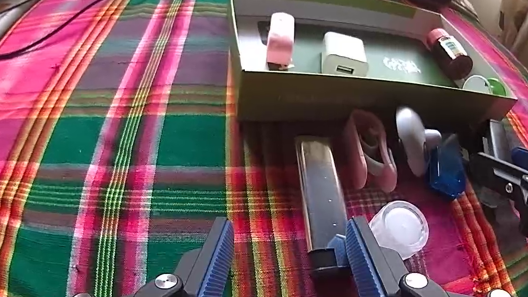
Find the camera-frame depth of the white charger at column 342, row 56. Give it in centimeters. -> 19.8 centimeters.
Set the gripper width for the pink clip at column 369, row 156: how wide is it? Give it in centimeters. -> Around 2.3 centimeters across.
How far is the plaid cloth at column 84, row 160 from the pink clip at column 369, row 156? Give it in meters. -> The distance is about 0.158 meters.
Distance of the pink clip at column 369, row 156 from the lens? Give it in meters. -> Estimated at 0.160 meters.
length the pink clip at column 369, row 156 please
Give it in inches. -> Maybe 1.7 inches.
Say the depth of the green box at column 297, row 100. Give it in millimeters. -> 161 millimeters from the camera.
